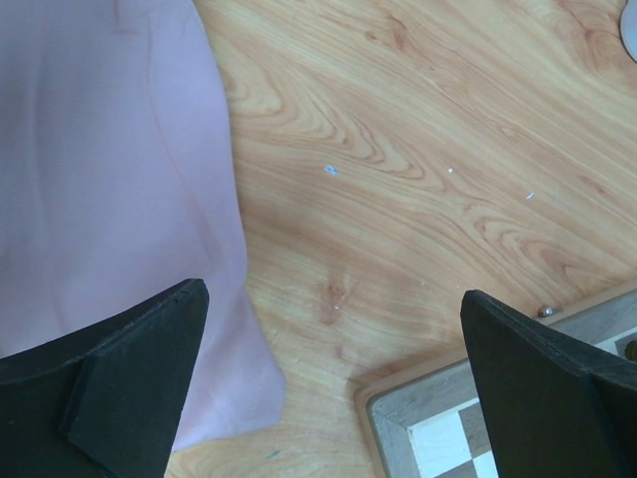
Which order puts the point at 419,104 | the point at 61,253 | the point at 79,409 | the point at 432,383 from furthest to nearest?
the point at 419,104 → the point at 432,383 → the point at 61,253 → the point at 79,409

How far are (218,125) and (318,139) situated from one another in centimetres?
7.1

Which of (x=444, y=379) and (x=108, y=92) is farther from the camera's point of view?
(x=444, y=379)

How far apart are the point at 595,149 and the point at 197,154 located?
0.29m

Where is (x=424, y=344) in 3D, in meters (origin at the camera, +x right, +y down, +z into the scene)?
(0.068, 0.068, 0.282)

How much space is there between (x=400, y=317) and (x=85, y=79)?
0.21 meters

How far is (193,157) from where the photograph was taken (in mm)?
215

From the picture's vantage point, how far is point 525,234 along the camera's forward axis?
305 millimetres

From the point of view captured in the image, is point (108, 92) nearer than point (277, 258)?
Yes

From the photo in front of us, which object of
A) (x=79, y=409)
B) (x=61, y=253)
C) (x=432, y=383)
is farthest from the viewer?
(x=432, y=383)

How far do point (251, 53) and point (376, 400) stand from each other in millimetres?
217

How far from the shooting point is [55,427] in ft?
0.24

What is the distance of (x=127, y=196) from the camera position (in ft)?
0.66

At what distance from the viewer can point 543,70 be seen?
0.32m

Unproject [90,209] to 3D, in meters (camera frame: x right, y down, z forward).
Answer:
(-0.097, -0.012, 0.191)

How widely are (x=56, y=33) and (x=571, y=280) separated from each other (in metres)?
0.33

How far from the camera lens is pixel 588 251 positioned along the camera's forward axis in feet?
1.04

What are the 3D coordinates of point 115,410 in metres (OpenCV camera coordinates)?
(-0.042, 0.035, 0.092)

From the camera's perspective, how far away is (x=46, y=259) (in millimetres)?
180

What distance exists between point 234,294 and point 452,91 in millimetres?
202

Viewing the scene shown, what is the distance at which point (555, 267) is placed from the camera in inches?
12.14

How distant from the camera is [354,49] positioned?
11.26 inches
